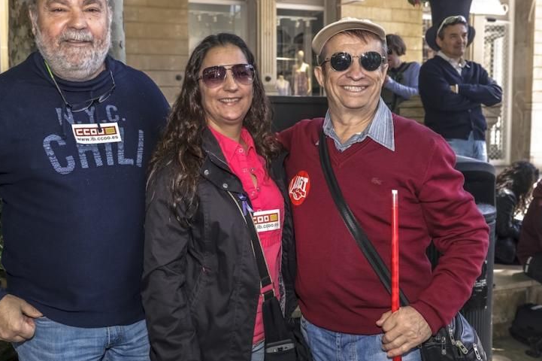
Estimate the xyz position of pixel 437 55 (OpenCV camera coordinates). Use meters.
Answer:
(1.34, -1.01, 4.64)

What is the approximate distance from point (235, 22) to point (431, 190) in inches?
424

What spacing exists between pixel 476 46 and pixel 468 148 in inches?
418

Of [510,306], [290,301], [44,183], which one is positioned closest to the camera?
[44,183]

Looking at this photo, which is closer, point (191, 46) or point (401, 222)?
point (401, 222)

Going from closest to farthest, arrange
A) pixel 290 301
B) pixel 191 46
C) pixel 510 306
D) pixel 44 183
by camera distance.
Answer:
pixel 44 183, pixel 290 301, pixel 510 306, pixel 191 46

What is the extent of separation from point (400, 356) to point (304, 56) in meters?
11.2

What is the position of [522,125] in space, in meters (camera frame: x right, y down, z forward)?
(6.34, -1.41, 14.78)

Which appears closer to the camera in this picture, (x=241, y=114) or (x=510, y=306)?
(x=241, y=114)

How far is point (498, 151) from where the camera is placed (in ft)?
49.1

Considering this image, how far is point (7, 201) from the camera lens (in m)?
1.77

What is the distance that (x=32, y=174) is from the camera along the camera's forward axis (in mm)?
1690

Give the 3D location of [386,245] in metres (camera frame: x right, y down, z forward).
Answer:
(0.37, 0.21, 1.88)

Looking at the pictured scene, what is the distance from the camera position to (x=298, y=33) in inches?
491

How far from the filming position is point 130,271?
1834 mm

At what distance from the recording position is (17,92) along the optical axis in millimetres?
1721

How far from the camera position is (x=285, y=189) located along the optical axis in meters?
2.04

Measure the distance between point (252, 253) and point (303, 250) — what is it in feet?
0.70

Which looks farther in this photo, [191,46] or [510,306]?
[191,46]

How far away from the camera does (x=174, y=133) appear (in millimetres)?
1857

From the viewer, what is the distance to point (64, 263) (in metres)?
1.73

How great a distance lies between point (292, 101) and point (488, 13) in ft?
31.9

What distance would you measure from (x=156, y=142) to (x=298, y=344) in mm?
855
